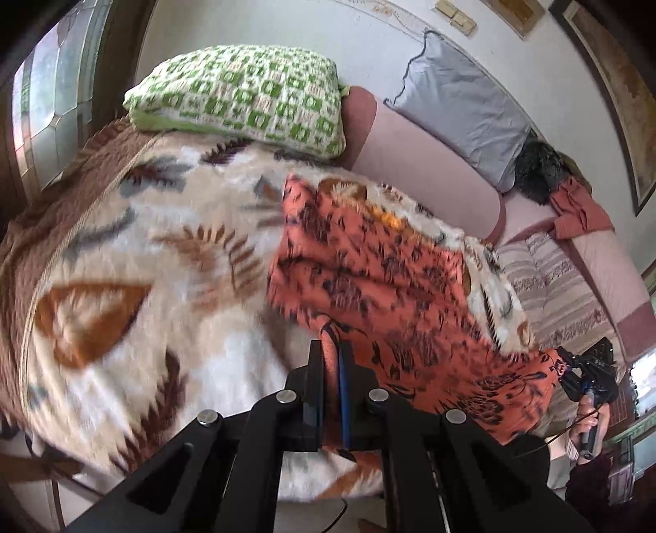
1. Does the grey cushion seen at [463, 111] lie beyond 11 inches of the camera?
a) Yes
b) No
a)
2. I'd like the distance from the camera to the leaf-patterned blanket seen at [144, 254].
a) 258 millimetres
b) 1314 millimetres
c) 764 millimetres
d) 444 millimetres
a)
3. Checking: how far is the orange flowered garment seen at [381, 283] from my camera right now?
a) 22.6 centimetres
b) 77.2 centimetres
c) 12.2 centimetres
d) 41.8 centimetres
d)
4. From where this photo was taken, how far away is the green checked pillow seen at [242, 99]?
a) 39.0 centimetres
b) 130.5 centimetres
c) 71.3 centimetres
a)
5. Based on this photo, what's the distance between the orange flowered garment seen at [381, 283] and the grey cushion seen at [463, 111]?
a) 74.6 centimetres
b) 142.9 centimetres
a)
